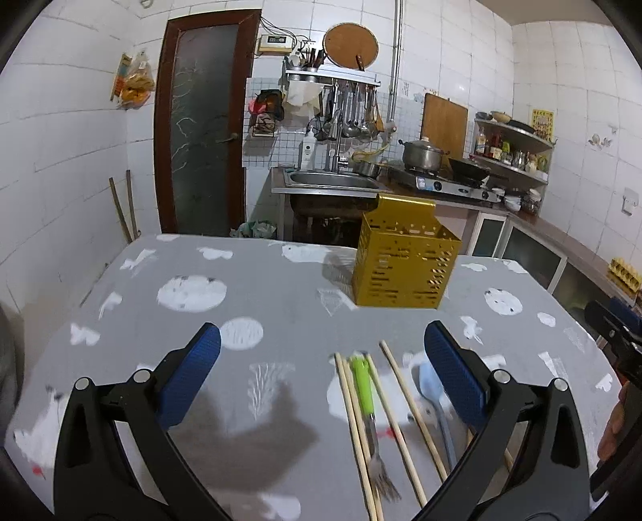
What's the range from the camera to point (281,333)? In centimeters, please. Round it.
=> approx. 32 cm
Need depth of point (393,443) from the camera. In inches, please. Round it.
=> approx. 7 in
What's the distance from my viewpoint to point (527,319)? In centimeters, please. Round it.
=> approx. 36 cm
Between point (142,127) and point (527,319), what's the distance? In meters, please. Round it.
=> approx. 2.03 m
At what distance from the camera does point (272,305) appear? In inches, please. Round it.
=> approx. 14 in
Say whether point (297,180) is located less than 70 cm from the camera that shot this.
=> no
